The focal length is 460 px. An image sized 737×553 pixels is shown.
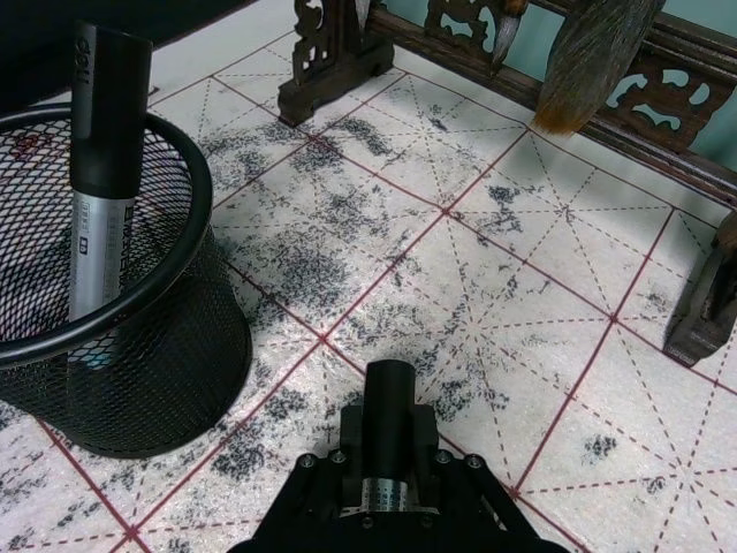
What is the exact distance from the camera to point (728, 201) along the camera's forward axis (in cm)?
19.5

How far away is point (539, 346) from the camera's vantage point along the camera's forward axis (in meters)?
0.21

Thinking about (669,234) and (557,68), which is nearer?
(557,68)

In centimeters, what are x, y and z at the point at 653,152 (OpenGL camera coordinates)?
(13.0, 5.6, -20.3)

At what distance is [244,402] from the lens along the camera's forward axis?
18.7cm

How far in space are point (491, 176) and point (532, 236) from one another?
0.05 meters

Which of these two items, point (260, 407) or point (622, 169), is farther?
point (622, 169)

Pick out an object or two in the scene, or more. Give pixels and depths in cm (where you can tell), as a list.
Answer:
- marker [101, 202]: 13.2 cm
- mesh cup [173, 346]

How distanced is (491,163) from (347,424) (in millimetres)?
190

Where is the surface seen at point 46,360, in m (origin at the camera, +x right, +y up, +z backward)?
(-0.077, -0.020, -0.109)

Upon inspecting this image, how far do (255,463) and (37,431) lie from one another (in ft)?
0.28

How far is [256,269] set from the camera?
0.23m

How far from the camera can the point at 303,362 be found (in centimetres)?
19.8

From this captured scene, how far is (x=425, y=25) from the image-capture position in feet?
0.79

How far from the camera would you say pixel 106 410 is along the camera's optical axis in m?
0.14

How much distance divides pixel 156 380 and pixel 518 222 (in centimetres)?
19.6

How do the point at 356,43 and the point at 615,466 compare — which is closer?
the point at 615,466

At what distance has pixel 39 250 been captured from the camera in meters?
0.21
